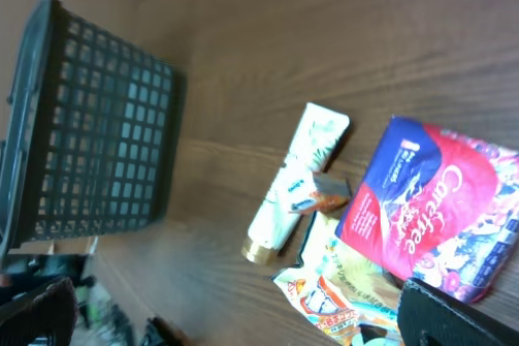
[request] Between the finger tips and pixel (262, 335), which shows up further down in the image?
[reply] pixel (262, 335)
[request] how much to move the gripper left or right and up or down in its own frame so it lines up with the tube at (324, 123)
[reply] 10.4 centimetres to the right; 4.0 centimetres down
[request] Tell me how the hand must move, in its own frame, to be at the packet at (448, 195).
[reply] 16.5 centimetres to the right; 5.2 centimetres down; 15.7 centimetres forward
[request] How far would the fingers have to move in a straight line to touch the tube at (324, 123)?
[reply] 33.4 centimetres
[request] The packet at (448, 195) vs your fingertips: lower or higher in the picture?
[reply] higher
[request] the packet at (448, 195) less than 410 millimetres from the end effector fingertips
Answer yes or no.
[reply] yes
